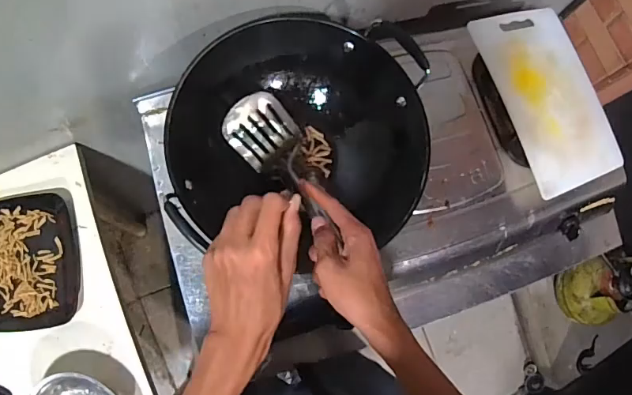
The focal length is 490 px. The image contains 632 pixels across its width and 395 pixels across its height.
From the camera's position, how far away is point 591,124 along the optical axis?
68.4 centimetres

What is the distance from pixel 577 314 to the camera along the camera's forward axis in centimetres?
136.7

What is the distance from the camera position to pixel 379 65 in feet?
1.979

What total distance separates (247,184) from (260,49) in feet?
0.551

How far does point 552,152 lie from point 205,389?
0.585 m

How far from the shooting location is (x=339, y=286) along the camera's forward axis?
41.7 centimetres

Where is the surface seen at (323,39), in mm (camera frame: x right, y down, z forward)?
(10, -202, 600)

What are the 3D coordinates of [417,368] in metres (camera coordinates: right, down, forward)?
(0.087, 0.143, 0.385)

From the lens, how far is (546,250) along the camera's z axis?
2.582 feet

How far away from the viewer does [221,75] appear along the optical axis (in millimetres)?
563

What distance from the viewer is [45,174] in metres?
0.750

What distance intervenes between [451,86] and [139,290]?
3.810 ft

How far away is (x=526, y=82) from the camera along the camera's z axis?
26.89 inches

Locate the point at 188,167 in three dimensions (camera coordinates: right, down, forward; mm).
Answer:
(-147, -36, 551)

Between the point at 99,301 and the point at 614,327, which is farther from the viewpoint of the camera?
the point at 614,327

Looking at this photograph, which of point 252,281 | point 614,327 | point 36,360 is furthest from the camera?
point 614,327

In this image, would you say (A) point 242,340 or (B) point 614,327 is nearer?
(A) point 242,340

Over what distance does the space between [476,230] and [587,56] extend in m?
0.643

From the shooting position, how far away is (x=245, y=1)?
58.9 cm

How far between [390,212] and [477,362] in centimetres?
118.5

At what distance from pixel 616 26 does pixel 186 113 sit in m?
0.921

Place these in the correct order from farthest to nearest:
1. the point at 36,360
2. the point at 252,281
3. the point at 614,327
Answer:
the point at 614,327 → the point at 36,360 → the point at 252,281
